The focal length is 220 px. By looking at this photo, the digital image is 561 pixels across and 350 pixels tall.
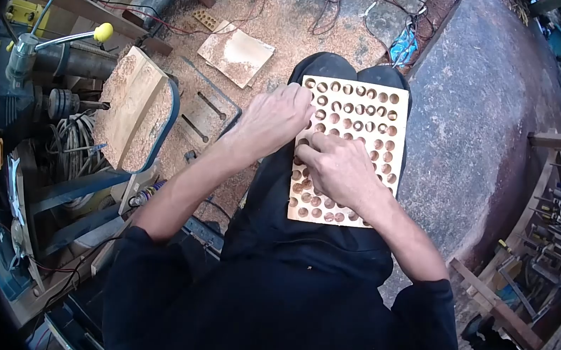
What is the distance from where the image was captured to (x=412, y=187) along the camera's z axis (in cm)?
76.0

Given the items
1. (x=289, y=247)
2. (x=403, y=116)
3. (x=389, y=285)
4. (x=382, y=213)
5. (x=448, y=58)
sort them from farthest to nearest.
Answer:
(x=389, y=285) > (x=448, y=58) > (x=289, y=247) > (x=403, y=116) > (x=382, y=213)

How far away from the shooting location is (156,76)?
35.6cm

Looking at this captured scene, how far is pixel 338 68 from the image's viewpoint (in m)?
0.321

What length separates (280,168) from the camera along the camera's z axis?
0.367m

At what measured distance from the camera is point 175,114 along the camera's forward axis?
1.350 feet

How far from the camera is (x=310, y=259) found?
357 millimetres

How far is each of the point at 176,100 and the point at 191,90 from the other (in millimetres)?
411

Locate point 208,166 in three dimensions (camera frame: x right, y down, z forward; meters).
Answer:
(-0.095, -0.010, 0.278)

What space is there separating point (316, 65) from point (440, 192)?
782mm

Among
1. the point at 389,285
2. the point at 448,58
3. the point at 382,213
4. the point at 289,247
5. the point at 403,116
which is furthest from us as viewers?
the point at 389,285

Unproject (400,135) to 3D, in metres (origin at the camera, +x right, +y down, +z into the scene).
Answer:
(0.187, -0.059, 0.300)

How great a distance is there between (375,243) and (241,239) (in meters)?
0.243

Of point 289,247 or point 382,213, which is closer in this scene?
point 382,213

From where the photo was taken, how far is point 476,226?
0.735 metres

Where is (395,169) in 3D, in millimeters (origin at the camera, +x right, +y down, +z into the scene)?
(181, -7, 312)

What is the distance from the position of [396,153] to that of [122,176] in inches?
33.93

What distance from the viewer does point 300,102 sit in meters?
0.277

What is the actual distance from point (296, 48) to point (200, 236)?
868 mm

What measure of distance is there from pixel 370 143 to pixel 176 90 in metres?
0.396

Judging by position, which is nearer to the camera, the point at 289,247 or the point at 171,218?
the point at 171,218

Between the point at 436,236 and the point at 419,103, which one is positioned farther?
the point at 436,236

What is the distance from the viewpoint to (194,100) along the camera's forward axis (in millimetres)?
764
